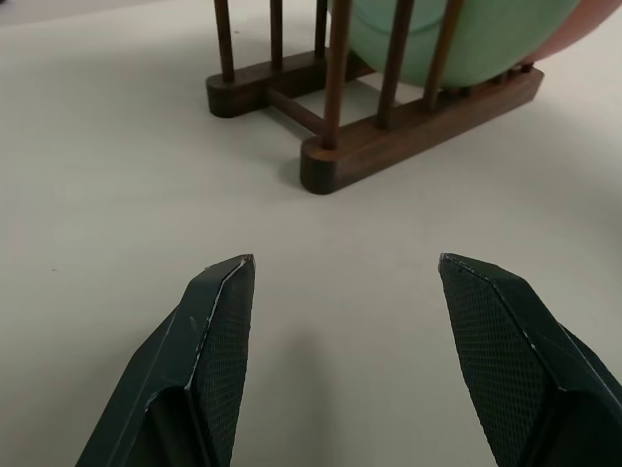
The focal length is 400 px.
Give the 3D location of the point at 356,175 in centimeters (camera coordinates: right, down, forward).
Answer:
(2.4, -3.0, 20.7)

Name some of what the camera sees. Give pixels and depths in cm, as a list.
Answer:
- green plate (462, 37): 20.4 cm

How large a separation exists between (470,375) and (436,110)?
185 mm

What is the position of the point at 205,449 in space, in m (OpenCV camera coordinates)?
(-0.017, 0.035, 0.063)

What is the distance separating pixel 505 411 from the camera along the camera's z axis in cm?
7.0

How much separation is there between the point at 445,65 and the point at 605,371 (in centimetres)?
19.2

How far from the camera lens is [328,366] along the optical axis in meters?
0.125

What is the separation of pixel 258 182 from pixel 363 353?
109 mm

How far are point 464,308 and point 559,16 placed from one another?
0.185m

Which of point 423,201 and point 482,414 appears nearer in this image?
point 482,414

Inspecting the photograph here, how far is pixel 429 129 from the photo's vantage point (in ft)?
0.752

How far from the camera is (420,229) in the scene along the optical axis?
0.184 meters

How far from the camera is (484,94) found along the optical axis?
25.7 cm

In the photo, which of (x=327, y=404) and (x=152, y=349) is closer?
(x=152, y=349)

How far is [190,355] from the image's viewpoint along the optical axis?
0.062 metres

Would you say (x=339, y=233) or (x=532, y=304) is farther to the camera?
(x=339, y=233)

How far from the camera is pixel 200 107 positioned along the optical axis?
10.22 inches

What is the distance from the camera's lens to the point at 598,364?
0.062 metres
